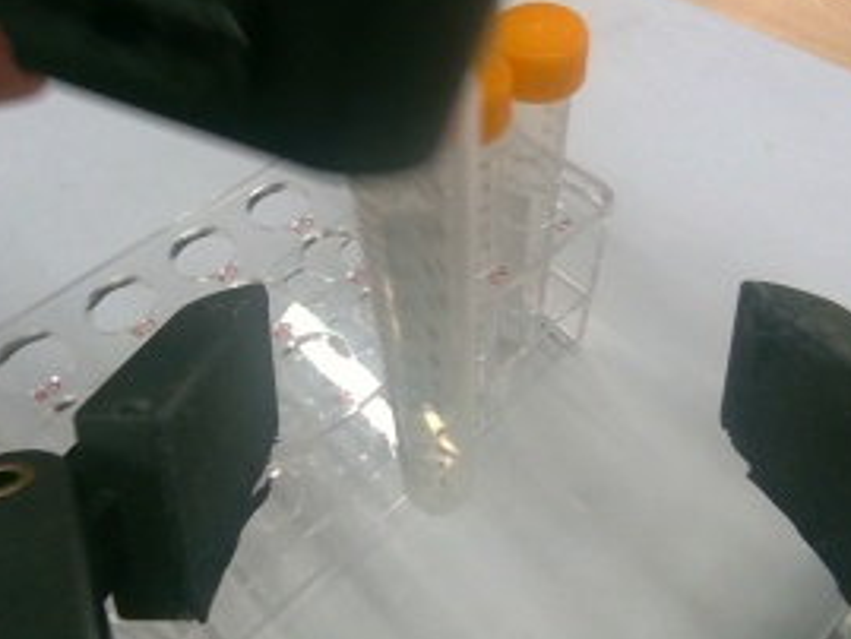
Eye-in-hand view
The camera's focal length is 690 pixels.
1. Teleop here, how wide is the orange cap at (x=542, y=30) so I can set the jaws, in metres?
0.017m.
